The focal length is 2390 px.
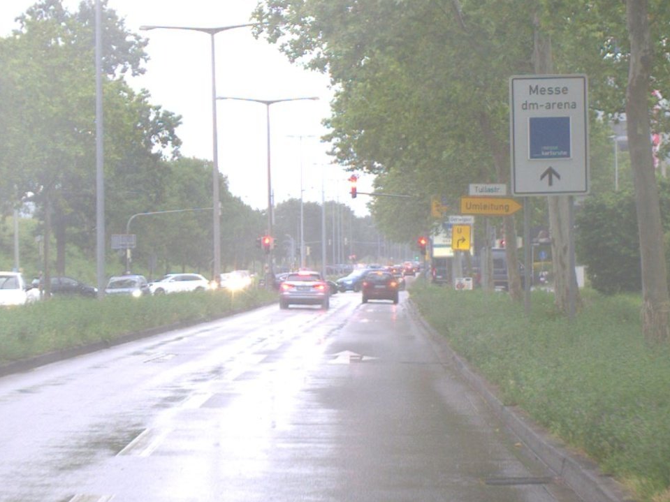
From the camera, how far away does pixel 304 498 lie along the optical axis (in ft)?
47.9

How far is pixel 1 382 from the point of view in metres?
27.4

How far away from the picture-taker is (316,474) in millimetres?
16304

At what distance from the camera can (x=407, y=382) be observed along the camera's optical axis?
2760 centimetres

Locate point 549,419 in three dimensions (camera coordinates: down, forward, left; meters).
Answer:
(1.37, 19.60, -1.75)

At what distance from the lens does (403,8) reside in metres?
44.5

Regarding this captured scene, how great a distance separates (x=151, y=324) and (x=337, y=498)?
33.1 meters

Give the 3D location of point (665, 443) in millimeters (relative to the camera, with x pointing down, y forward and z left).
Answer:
(1053, 13231, -1814)

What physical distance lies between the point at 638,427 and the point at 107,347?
24506mm

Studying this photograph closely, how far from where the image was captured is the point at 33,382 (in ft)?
90.0

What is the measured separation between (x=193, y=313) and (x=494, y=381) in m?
30.0

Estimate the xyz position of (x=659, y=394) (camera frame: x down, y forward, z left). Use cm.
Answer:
(94, 1587, -213)

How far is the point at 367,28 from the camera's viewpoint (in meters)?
39.1

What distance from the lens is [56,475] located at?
16138 millimetres

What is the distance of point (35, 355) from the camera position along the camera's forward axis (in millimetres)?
32520
